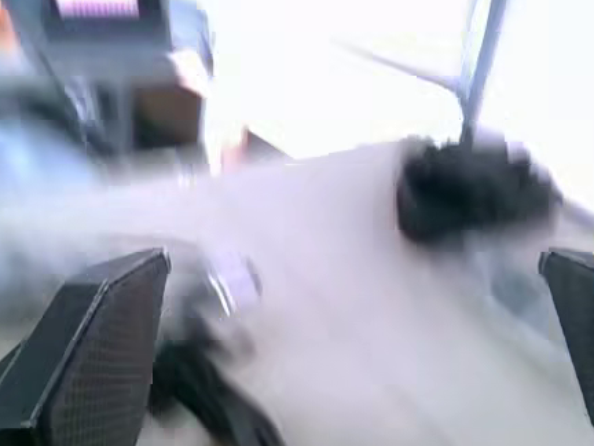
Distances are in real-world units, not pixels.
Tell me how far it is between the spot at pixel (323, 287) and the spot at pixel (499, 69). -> 25.7 inches.
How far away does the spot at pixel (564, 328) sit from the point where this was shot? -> 3.8 inches.
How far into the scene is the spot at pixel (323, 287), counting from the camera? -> 22.1 inches.
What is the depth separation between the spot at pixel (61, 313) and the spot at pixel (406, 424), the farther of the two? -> 14.0 inches.
